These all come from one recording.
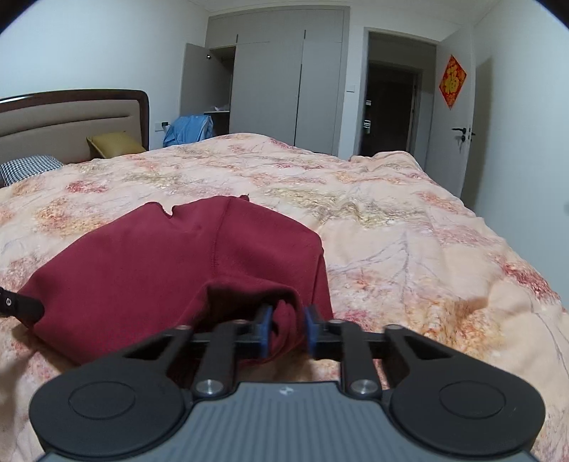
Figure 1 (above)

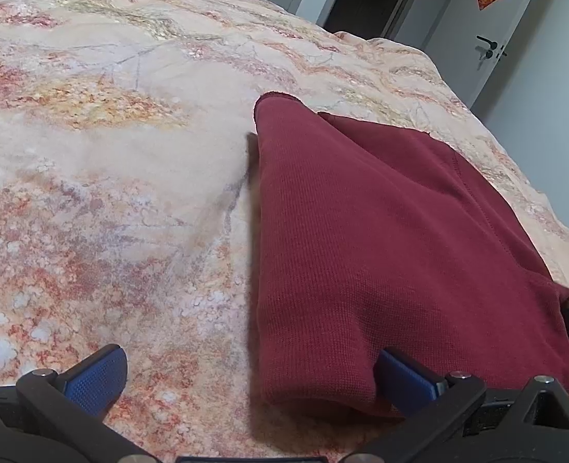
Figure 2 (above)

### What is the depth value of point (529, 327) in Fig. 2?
I'd say 0.20 m.

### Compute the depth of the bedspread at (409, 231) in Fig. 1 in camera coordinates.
Estimated at 0.39 m.

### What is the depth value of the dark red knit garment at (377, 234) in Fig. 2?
Looks like 0.18 m.

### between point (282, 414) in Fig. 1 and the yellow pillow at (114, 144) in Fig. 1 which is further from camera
The yellow pillow at (114, 144) in Fig. 1 is the more distant one.

